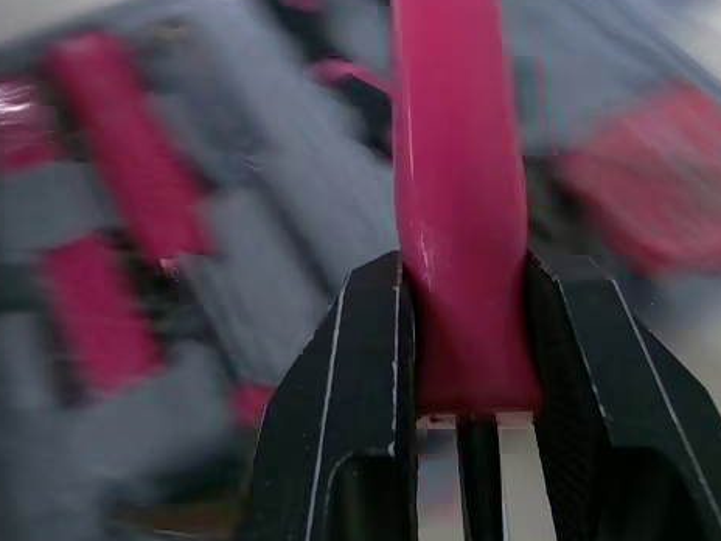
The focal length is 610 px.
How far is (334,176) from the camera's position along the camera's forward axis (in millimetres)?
183

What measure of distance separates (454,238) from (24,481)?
4.97 inches

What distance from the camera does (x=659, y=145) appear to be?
180mm

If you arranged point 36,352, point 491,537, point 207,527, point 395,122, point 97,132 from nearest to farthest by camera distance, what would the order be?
point 491,537 < point 395,122 < point 207,527 < point 36,352 < point 97,132

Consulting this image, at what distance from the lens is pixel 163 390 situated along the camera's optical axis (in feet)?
0.523

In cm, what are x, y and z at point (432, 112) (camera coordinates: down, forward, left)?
(-2.6, 9.6, -1.2)

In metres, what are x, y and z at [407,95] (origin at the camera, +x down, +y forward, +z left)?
(-0.029, 0.099, -0.008)

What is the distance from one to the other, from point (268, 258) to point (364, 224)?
29mm

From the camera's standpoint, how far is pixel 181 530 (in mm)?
143

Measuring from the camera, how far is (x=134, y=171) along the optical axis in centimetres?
18.4

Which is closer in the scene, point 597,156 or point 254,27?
point 597,156

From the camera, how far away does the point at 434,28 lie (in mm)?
101

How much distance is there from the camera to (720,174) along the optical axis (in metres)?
0.173

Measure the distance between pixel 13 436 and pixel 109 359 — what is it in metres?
0.028

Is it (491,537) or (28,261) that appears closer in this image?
(491,537)

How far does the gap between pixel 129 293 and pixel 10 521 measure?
0.191 feet

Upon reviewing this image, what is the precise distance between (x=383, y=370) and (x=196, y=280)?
117mm

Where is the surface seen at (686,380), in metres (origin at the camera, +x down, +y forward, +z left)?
(0.012, 0.062, -0.034)

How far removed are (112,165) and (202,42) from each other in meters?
0.060

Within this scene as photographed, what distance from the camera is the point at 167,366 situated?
16.1cm

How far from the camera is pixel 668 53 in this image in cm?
20.0

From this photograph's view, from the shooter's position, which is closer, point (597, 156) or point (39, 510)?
point (39, 510)

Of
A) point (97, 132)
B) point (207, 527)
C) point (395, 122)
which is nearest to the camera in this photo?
point (395, 122)
